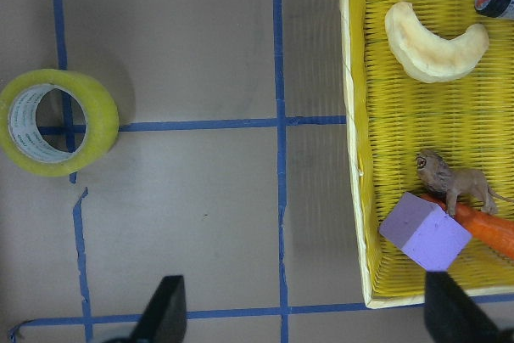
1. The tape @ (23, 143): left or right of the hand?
left
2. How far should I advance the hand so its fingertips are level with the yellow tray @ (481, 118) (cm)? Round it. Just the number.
31
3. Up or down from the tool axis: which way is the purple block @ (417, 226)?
down
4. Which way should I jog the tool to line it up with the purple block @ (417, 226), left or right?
right
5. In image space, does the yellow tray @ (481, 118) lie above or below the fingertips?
Above
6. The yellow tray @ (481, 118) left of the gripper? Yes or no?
No
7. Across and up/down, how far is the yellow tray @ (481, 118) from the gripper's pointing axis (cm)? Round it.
right by 23; up by 5
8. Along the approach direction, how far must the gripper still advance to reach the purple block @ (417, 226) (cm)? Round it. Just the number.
24
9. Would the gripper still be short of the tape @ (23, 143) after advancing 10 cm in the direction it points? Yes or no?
Yes
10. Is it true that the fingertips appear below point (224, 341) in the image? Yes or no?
No
